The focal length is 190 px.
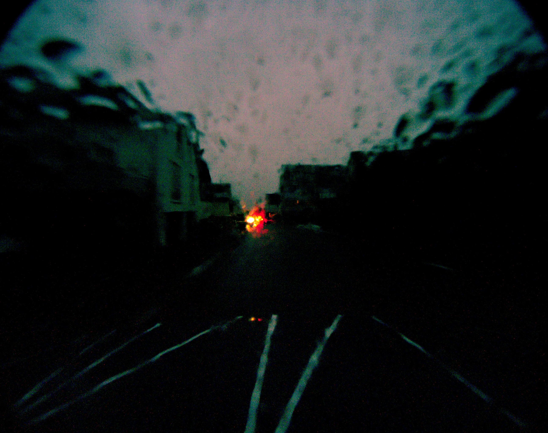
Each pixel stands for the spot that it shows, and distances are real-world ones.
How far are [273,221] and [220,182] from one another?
70.1 feet

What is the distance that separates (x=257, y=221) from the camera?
5545 cm

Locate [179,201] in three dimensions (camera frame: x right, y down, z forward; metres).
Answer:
(-6.08, -1.10, 12.21)

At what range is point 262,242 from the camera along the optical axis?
42.1 feet

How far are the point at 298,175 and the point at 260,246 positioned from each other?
35.7 m

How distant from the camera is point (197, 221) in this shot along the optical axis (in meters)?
16.8

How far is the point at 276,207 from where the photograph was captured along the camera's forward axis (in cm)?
7114

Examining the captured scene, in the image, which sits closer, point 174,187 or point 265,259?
point 265,259

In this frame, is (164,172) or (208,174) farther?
(208,174)

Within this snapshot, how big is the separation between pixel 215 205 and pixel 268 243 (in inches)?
1527

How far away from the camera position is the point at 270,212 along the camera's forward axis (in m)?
69.4

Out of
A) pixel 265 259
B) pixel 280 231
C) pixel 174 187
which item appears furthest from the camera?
pixel 280 231

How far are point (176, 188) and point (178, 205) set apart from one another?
3.45 feet

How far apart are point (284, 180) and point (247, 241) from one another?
31.9m

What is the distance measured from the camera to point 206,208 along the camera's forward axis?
25175mm

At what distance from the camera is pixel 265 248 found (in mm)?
10400

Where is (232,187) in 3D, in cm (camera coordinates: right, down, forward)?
(-1161, -847, 5212)

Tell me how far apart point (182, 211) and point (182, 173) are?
2424mm

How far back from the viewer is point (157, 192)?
8.96m

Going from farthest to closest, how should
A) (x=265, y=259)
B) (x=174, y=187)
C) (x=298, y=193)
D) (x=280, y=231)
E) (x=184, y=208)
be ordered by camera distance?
(x=298, y=193), (x=280, y=231), (x=184, y=208), (x=174, y=187), (x=265, y=259)

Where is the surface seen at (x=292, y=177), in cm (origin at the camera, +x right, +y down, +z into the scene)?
(409, -938, 4431)

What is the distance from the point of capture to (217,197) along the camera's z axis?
4712cm
